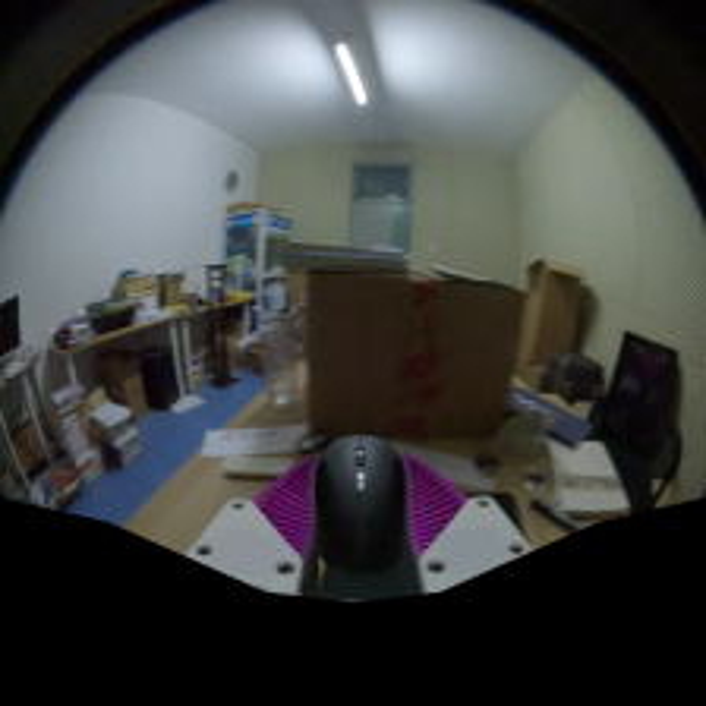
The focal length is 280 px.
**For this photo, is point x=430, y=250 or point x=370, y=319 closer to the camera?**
point x=370, y=319

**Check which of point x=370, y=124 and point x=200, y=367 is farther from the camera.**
point x=370, y=124

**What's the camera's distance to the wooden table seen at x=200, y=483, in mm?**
~350 mm

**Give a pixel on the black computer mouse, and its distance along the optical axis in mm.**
x=357, y=509, 110 mm

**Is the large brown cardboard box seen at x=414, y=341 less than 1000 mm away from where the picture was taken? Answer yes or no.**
yes

